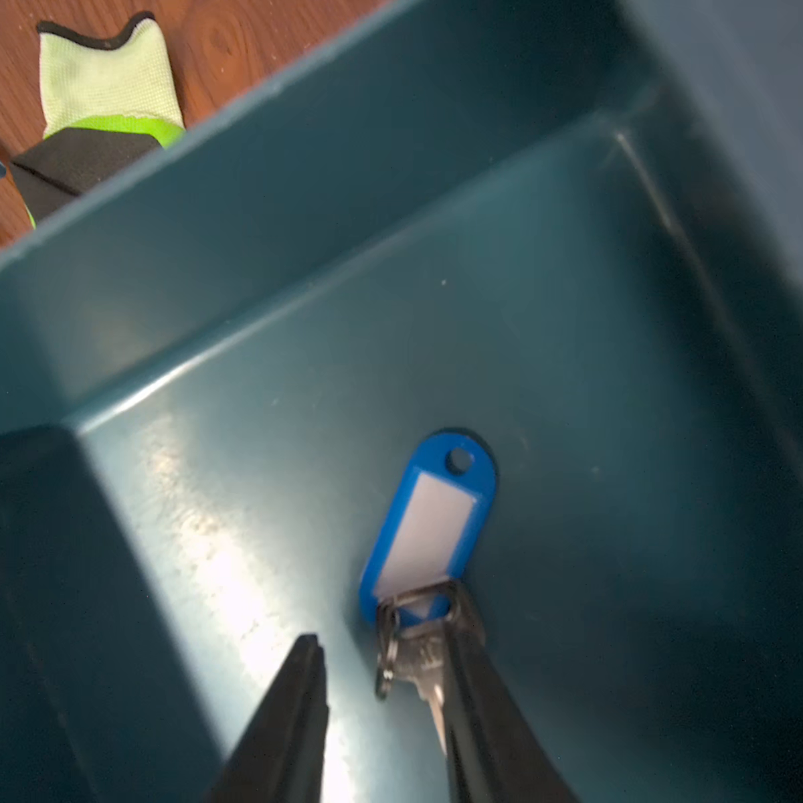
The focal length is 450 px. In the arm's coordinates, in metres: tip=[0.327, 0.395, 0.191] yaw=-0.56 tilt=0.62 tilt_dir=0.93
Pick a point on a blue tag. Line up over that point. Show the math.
Blue tag: pixel (430, 535)
Spot straight below the gripper: (358, 626)
Offset right in the image ≈ 0.018 m
Offset up in the image ≈ 0.023 m
Image right, in the arm's axes = (cos(yaw), sin(yaw)) = (cos(-0.56), sin(-0.56)) = (0.847, -0.531)
Image up, in the arm's axes = (-sin(yaw), cos(yaw)) = (0.531, 0.847)
Move = offset right · image right + offset up · image up = 0.018 · (0.847, -0.531) + 0.023 · (0.531, 0.847) = (0.027, 0.010) m
New position = tip + move = (0.327, 0.395) + (0.027, 0.010) = (0.354, 0.405) m
Distance to move = √(0.027² + 0.010²) = 0.029 m
Lined up before moving (within 0.02 m)? 0.029 ≥ 0.02, so no
